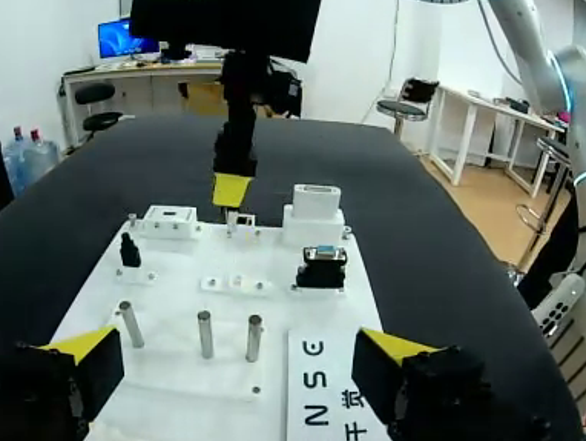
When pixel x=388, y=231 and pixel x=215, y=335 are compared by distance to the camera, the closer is pixel x=215, y=335.
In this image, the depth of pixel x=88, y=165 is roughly 47 cm.
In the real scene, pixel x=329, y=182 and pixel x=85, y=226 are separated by 34 cm, point to point.
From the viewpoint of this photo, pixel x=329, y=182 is 48 cm away.
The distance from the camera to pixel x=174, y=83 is 263 cm.
